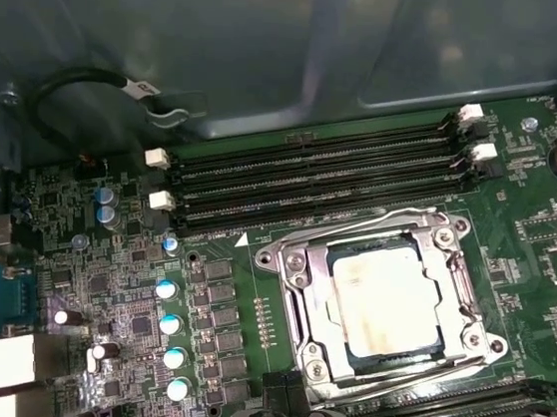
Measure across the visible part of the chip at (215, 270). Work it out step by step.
Actual span ≈ 1.1 cm
Endpoints: (206, 272), (231, 267)
Span in the image = √((231 - 206)² + (272 - 267)²) = 25 px
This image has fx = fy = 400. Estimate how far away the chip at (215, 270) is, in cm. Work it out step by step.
Depth = focal length · actual span / span in the image = 400 · 1.1 / 25 = 17.6 cm
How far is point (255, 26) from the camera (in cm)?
13.4
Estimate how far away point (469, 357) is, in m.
0.167
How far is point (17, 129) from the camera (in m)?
0.150
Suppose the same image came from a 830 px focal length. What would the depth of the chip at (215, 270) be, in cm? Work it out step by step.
Depth = focal length · actual span / span in the image = 830 · 1.1 / 25 = 36.5 cm
